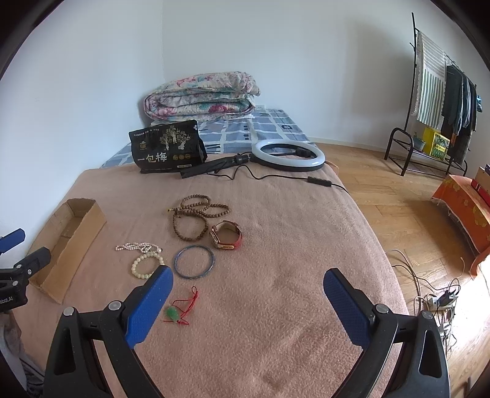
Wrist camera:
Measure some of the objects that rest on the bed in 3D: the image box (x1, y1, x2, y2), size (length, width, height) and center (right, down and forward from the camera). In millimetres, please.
red watch: [209, 220, 242, 250], [58, 56, 17], [-35, 67, 339] mm

